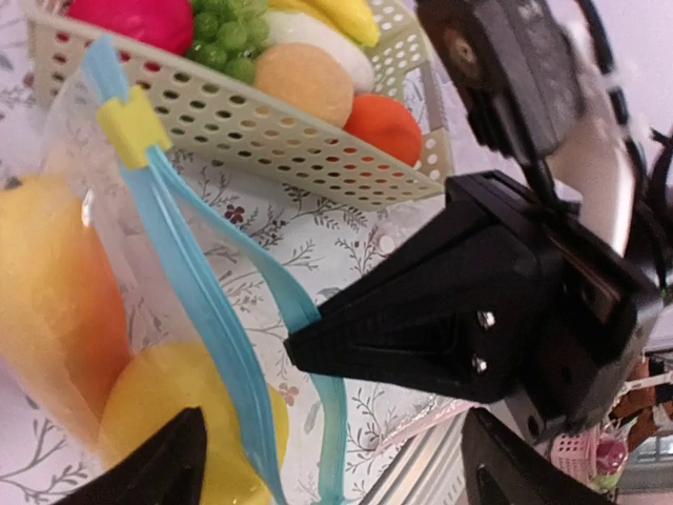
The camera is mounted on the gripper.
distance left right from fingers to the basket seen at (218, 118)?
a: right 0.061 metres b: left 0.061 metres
b: left 0.061 metres
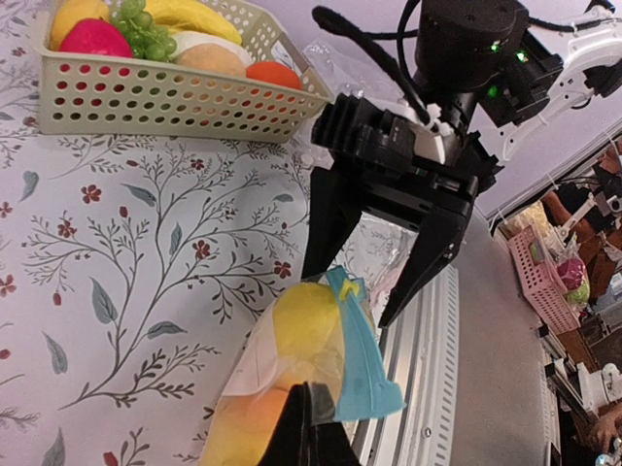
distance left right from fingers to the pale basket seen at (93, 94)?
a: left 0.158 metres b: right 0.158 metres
a: left 0.158 metres
